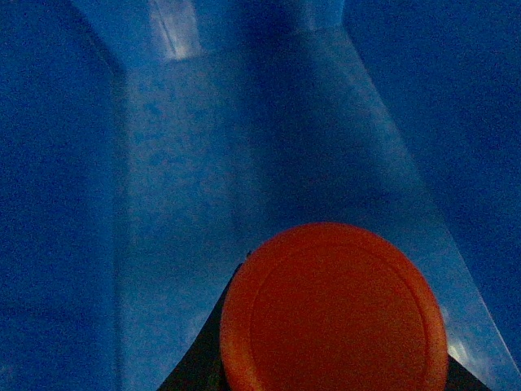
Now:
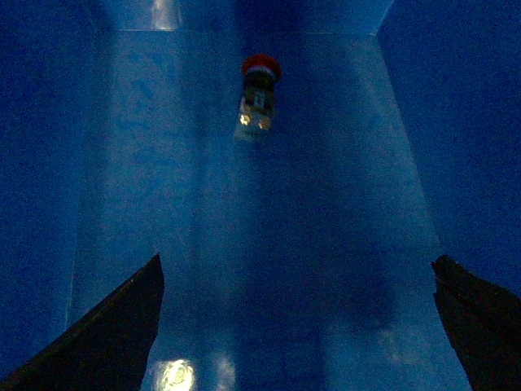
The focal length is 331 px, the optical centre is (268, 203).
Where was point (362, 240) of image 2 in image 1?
[354, 190]
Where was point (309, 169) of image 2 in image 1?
[299, 141]
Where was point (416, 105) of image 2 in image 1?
[382, 69]
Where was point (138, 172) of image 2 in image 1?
[159, 170]
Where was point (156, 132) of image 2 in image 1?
[169, 138]
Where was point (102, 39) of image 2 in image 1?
[120, 79]
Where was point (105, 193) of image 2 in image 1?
[135, 190]
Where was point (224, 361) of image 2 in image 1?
hidden
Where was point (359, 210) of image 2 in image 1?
[348, 166]
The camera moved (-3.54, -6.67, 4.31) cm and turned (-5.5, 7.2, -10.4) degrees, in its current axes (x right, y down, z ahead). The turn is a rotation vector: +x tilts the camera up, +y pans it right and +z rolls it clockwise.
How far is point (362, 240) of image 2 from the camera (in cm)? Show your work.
Same point in image 1: (354, 190)
Lens distortion: small
Corrected for the turn = (354, 190) rotated by (5.5, -7.2, 10.4) degrees = (315, 171)
Shift in y = 171 - 240 = -69 px
Pixels from centre = 171 - 203 = -32 px
Depth = (focal length · move down - pixels from centre · move ahead) / shift = (331 · (-6.67) - (-32) · 4.31) / (-69) = (-2207.77 - (-137.92)) / (-69) = -2069.85 / (-69) = 30.0 cm
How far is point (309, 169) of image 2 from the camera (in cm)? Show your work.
Same point in image 1: (299, 141)
Lens distortion: small
Corrected for the turn = (299, 141) rotated by (5.5, -7.2, 10.4) degrees = (271, 111)
Shift in y = 111 - 169 = -58 px
Pixels from centre = 111 - 203 = -92 px
Depth = (focal length · move down - pixels from centre · move ahead) / shift = (331 · (-6.67) - (-92) · 4.31) / (-58) = (-2207.77 - (-396.52)) / (-58) = -1811.25 / (-58) = 31.2 cm
